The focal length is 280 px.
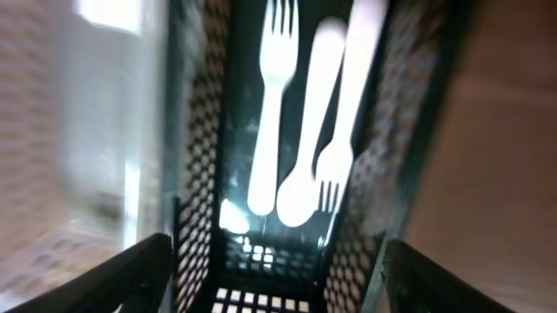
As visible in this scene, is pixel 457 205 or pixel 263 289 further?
pixel 263 289

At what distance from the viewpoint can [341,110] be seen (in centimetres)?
20.3

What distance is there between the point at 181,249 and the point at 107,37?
16.3 centimetres

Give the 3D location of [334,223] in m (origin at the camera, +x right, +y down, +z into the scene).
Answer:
(0.049, 0.057, 0.234)

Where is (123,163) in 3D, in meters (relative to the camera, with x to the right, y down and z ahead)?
(-0.130, 0.007, 0.239)

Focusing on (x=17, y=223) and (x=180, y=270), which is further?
(x=17, y=223)

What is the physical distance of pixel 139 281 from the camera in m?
0.07

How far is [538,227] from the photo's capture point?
235mm

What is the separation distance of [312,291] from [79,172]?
23.3 centimetres

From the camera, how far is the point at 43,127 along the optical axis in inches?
9.18

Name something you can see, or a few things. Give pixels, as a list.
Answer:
- black mesh container (196, 174)

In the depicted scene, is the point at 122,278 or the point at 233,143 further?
the point at 233,143

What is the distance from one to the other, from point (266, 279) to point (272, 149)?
126 mm

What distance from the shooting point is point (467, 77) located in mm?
202

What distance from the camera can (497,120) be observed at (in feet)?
0.69

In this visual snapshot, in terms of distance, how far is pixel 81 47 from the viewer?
210 mm

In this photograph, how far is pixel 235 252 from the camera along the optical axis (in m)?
0.25

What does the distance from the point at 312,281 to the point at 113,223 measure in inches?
7.50
